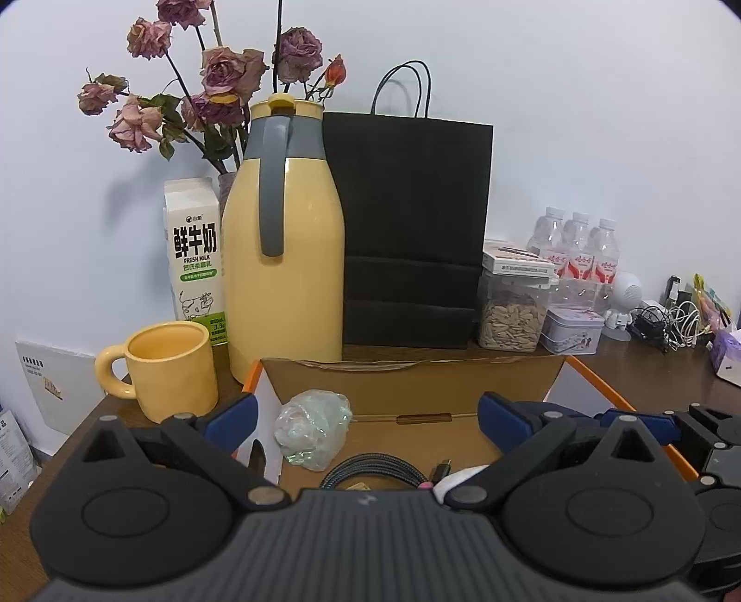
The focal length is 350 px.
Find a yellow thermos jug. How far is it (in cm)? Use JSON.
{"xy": [287, 260], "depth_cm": 31.8}
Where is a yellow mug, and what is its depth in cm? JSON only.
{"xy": [170, 370], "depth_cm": 27.7}
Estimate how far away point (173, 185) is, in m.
0.385
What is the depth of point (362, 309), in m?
0.488
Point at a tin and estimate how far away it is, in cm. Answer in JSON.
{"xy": [572, 331], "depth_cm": 47.9}
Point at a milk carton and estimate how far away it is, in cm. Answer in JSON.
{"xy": [194, 260], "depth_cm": 40.5}
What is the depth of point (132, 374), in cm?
27.7
